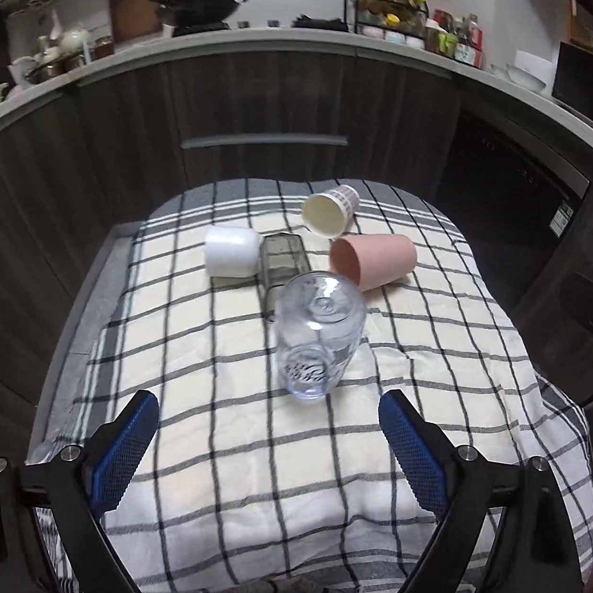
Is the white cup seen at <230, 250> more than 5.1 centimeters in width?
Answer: yes
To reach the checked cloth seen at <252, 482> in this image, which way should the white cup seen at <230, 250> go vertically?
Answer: down
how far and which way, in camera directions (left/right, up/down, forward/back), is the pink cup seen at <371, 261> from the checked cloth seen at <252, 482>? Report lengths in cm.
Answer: right by 13.5 centimeters, up by 21.6 centimeters, forward by 8.8 centimeters
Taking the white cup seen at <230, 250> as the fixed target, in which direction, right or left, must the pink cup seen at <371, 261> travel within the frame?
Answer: left
